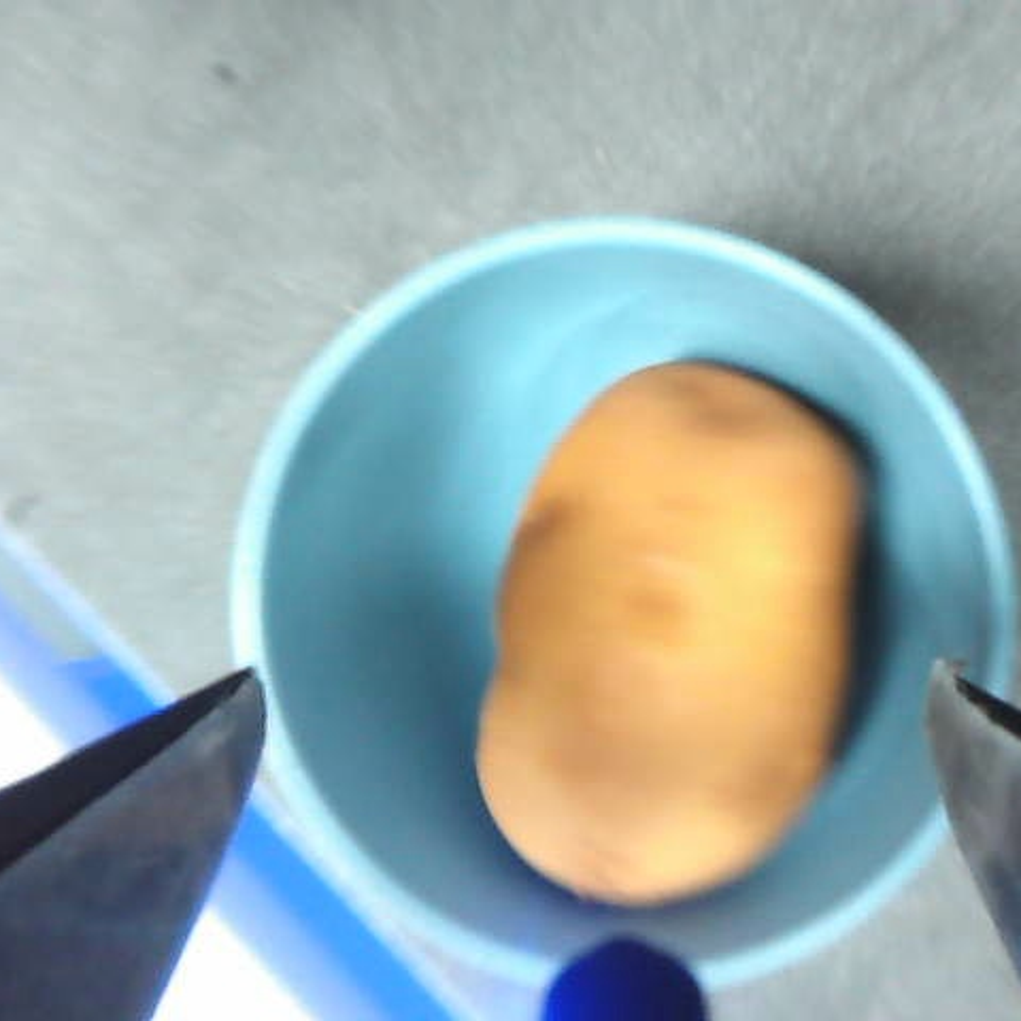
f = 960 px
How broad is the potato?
~5.9 centimetres.
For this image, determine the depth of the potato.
~14.7 centimetres.
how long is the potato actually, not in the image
~8.9 centimetres.
